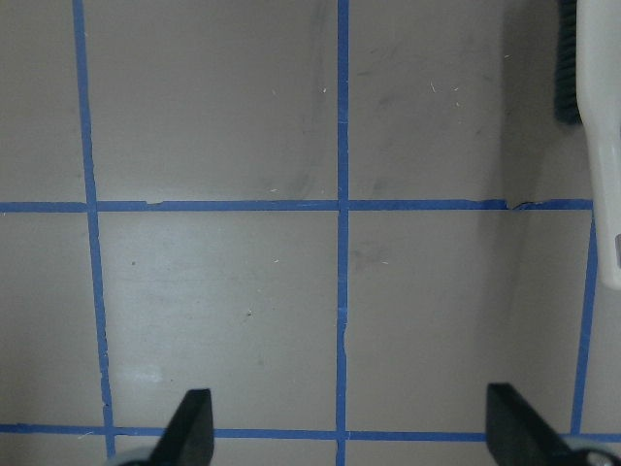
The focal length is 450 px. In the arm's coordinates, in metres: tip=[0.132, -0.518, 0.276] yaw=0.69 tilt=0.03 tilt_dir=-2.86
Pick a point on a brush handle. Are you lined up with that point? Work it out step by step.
Brush handle: pixel (598, 34)
Going straight down, the gripper lands at: (336, 267)
Error right in the image: about 0.204 m
Error up in the image: about 0.191 m
Image right, in the arm's axes = (cos(yaw), sin(yaw)) = (cos(0.69), sin(0.69)) = (0.771, 0.637)
Image up, in the arm's axes = (-sin(yaw), cos(yaw)) = (-0.637, 0.771)
Move = error right * image right + error up * image up = 0.204 * (0.771, 0.637) + 0.191 * (-0.637, 0.771) = (0.036, 0.277) m
Goal = tip + move = (0.132, -0.518) + (0.036, 0.277) = (0.168, -0.241) m
Distance to move = sqrt(0.036^2 + 0.277^2) = 0.279 m
Lined up (within 0.02 m)? 0.279 >= 0.02, so no
